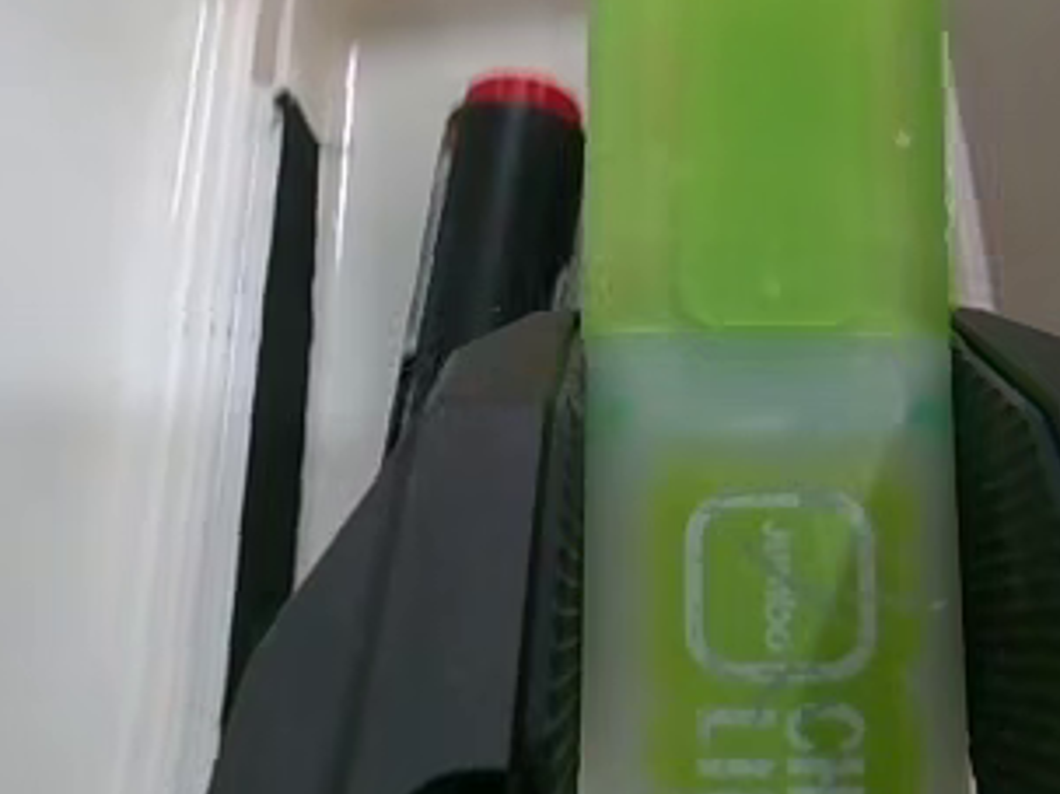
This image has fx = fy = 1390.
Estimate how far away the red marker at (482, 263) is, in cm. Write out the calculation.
Actual size ≈ 1.7 cm
Endpoints: (420, 252), (557, 277)
Apparent size = √((557 − 420)² + (277 − 252)²) = 139 px
Depth = focal length × actual size / apparent size = 1390 × 1.7 / 139 = 17.0 cm
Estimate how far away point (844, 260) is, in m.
0.089
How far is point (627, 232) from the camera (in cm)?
9.1
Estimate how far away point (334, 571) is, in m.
0.067
